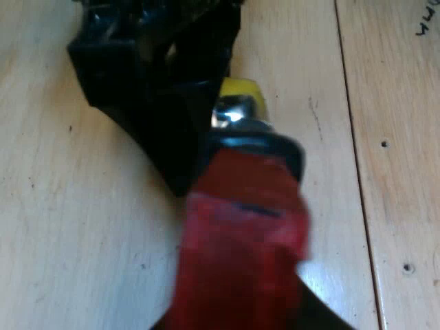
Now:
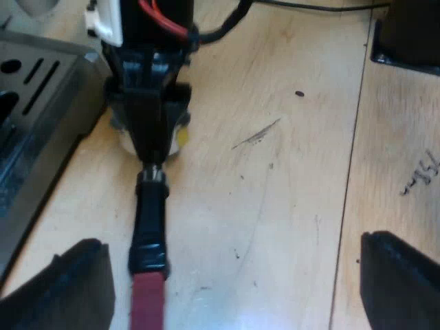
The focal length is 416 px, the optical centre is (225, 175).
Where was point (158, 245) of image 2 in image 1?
moved
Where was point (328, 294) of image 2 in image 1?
[354, 199]
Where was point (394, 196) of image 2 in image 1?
[410, 39]
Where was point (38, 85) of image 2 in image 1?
out of view
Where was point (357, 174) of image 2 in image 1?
[351, 25]
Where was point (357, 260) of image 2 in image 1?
[382, 144]
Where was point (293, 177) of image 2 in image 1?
[264, 55]
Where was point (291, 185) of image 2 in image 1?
[264, 67]
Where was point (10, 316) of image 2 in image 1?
on the gripper
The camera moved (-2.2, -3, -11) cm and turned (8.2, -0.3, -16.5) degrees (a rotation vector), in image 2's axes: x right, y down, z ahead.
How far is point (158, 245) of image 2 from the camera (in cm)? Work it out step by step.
In image 1: it moved, so can't triangulate
Depth by eye ≈ 31.7 cm
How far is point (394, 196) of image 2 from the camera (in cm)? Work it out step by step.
In image 1: (410, 39)
Lens distortion: small
Corrected for the turn = (410, 39) rotated by (-8.2, 0.3, 16.5) degrees = (430, 158)
Parallax in y = 158 − 196 = -38 px
Pixels from centre = 158 − 175 = -17 px
Depth = (focal length × move down − pixels from centre × move ahead) ÷ parallax = (416 × (-3) − (-17) × (-11)) ÷ (-38) = (-1248 − 187) ÷ (-38) = -1435 ÷ (-38) = 37.8 cm
